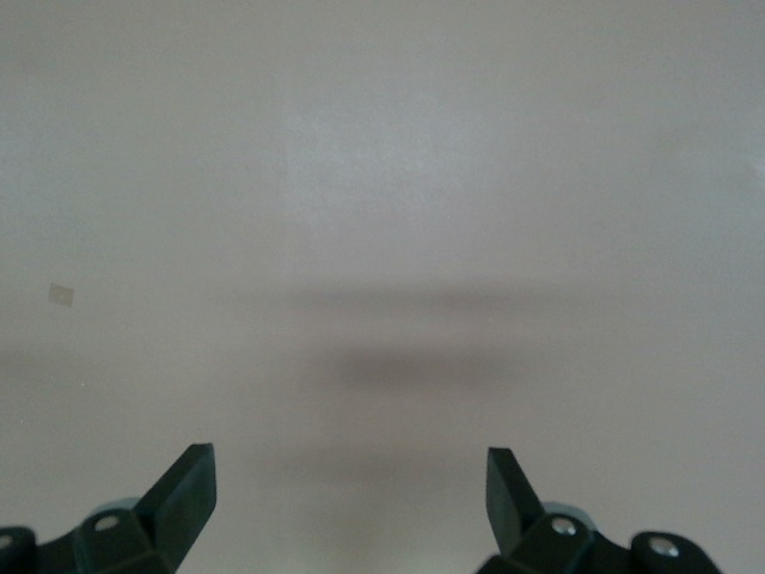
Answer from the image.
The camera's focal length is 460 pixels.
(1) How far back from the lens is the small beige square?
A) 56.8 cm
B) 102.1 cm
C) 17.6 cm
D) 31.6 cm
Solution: A
